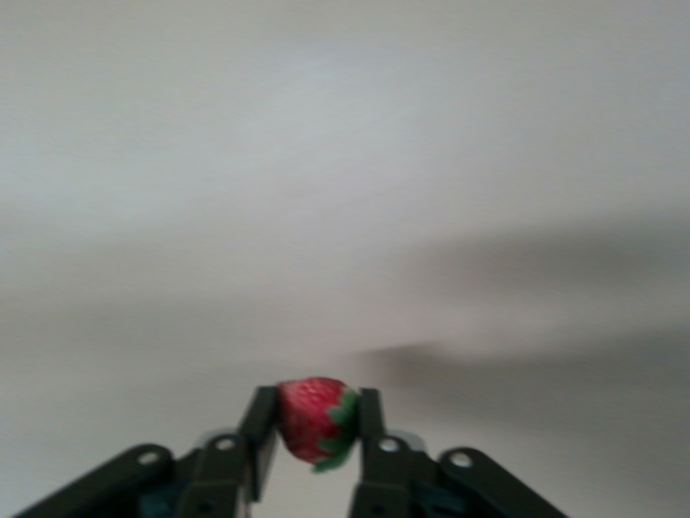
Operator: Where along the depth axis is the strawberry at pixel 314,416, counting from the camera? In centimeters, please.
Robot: 13.6
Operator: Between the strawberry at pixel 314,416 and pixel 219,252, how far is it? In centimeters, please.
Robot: 13.3
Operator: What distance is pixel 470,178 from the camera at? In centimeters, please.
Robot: 19.5
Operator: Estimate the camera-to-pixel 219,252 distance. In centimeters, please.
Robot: 23.9
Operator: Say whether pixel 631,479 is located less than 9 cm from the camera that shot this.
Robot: Nope.
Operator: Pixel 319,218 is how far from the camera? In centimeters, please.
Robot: 21.9
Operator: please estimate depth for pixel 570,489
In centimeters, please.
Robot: 20.4
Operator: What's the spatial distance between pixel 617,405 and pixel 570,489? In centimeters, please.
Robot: 5.0
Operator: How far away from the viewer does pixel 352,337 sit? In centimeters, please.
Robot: 22.4
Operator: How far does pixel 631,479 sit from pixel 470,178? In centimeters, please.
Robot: 16.1
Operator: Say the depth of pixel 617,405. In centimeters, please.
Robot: 19.2
